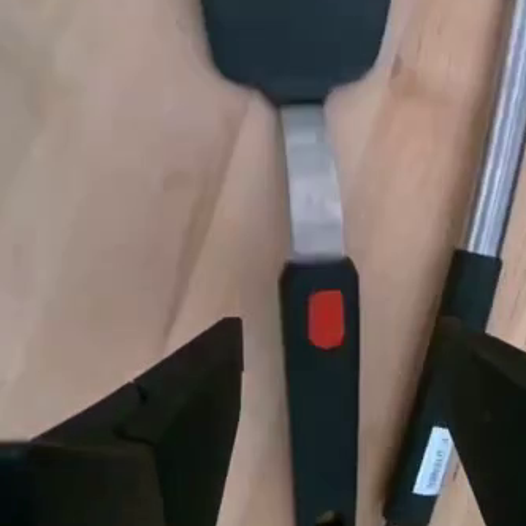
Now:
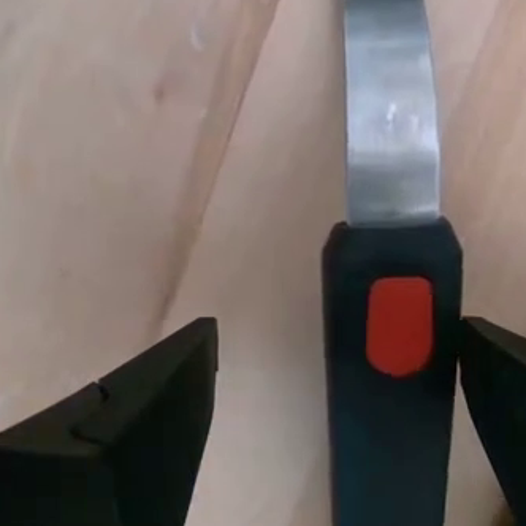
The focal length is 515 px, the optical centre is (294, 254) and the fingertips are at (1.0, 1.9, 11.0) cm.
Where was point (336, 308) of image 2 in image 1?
[288, 312]
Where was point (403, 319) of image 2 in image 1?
[328, 315]
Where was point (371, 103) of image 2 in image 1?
[303, 191]
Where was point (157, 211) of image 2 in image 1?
[166, 258]
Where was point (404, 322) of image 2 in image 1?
[329, 317]
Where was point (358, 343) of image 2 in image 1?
[303, 332]
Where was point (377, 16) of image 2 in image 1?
[303, 136]
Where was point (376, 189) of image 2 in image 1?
[308, 241]
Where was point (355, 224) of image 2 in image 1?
[298, 262]
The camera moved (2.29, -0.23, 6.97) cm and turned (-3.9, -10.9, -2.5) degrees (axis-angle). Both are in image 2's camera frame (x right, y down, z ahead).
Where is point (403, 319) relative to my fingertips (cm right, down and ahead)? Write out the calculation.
Same point in image 1: (328, 315)
Lens distortion: small
With the camera's turn undone = (328, 315) rotated by (3.9, 10.9, 2.5) degrees = (426, 285)
Disparity in y = 285 − 319 = -34 px
Pixels from centre = 285 − 254 = 31 px
Depth = (focal length × move down − pixels from centre × move ahead) / disparity = (515 × (-0.23) − 31 × 6.97) / (-34) = (-118.45 − 216.07) / (-34) = -334.52 / (-34) = 9.8 cm
Right of the camera = (x − centre x) × depth / focal length = (403 − 294) × 9.8 / 515 = 2.1 cm
Down from the camera = (y − centre y) × depth / focal length = (319 − 254) × 9.8 / 515 = 1.2 cm
From the fingertips = (right, down, depth) − fingertips = (2.1, 1.2, 9.8) − (1.0, 1.9, 11.0) = (1.1, -0.7, -1.2) cm
Between the fingers? maybe
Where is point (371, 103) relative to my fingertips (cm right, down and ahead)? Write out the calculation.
Same point in image 1: (303, 191)
Lens distortion: small
With the camera's turn undone = (303, 191) rotated by (3.9, 10.9, 2.5) degrees = (407, 156)
Disparity in y = 156 − 103 = 53 px
Pixels from centre = 156 − 254 = -98 px
Depth = (focal length × move down − pixels from centre × move ahead) / disparity = (515 × (-0.23) − (-98) × 6.97) / 53 = (-118.45 − (-683.06)) / 53 = 564.61 / 53 = 10.7 cm
Right of the camera = (x − centre x) × depth / focal length = (371 − 294) × 10.7 / 515 = 1.6 cm
Down from the camera = (y − centre y) × depth / focal length = (103 − 254) × 10.7 / 515 = -3.1 cm
From the fingertips = (right, down, depth) − fingertips = (1.6, -3.1, 10.7) − (1.0, 1.9, 11.0) = (0.6, -5.0, -0.3) cm
Between the fingers? no
